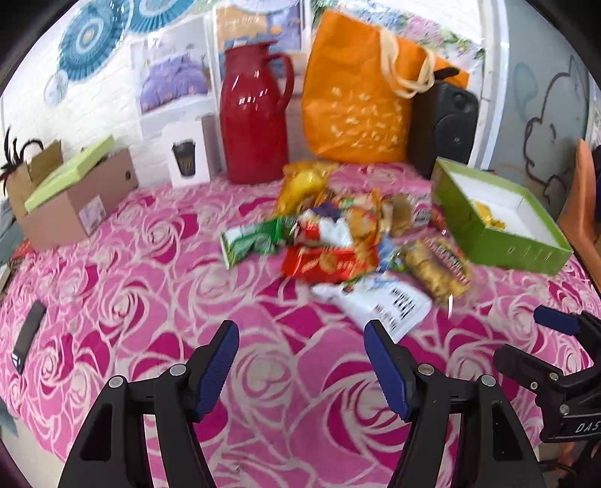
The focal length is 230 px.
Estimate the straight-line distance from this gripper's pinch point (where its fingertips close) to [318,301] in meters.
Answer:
0.100

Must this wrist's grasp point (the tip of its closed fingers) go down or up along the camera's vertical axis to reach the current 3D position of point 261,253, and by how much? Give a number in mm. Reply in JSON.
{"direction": "up", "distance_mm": 47}

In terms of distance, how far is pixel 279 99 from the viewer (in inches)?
13.67

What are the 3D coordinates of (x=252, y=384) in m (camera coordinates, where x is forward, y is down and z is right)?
(0.168, 0.098, -0.040)

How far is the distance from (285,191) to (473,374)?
0.971 feet

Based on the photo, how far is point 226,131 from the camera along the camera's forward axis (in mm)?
370

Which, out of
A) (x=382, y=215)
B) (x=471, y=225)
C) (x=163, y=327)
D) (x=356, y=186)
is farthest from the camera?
(x=356, y=186)

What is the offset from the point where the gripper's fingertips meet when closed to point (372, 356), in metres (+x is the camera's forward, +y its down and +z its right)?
(-0.031, 0.009, 0.034)

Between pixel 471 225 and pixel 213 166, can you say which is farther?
pixel 213 166

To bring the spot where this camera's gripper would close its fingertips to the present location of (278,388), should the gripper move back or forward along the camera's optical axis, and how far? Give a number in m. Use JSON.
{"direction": "forward", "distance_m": 0.036}

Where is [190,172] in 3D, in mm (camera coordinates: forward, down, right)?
(422, -193, -236)

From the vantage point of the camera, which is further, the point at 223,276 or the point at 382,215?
the point at 382,215

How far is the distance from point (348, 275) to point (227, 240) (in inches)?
5.97

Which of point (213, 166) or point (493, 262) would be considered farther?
point (213, 166)

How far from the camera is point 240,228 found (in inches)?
10.88

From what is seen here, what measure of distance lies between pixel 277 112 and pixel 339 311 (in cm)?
36.5

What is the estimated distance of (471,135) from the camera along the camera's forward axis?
332 millimetres

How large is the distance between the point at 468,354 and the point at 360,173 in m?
0.379

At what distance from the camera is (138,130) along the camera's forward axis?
0.391 metres

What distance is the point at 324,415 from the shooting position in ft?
0.493

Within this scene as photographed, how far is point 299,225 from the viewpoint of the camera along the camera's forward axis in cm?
22.9

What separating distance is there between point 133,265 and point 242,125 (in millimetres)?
301

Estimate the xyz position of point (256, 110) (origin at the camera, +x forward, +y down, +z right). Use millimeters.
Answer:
(345, -275, -81)

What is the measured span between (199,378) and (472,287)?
30.2 centimetres

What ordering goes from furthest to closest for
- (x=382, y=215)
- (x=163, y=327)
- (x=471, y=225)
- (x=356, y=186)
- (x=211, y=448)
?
(x=356, y=186) → (x=382, y=215) → (x=471, y=225) → (x=163, y=327) → (x=211, y=448)

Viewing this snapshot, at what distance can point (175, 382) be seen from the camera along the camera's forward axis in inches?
2.53

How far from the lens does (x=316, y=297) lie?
232 millimetres
